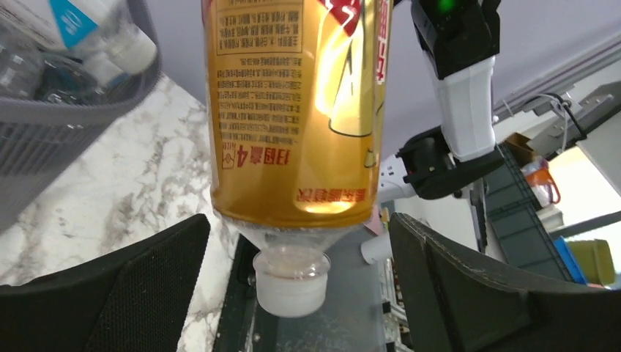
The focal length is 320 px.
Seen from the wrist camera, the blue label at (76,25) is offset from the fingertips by 12.2 centimeters left.
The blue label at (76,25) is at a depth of 17.3 centimeters.
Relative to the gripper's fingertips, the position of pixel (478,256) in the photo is lower.
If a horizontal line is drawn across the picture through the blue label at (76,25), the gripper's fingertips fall below it.
